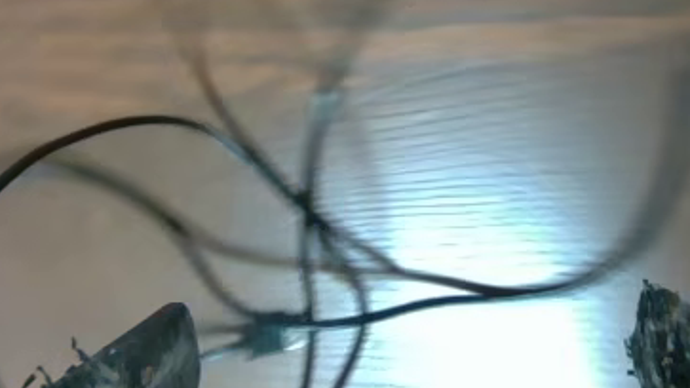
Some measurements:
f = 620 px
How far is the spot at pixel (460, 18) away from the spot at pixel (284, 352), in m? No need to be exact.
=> 0.19 metres
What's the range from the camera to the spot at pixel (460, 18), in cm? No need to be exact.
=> 24 centimetres
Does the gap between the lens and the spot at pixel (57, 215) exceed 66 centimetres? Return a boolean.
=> false
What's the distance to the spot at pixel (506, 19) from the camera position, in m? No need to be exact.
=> 0.24 metres
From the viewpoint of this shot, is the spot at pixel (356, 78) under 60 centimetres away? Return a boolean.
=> true
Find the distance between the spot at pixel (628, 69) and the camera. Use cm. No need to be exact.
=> 23 centimetres
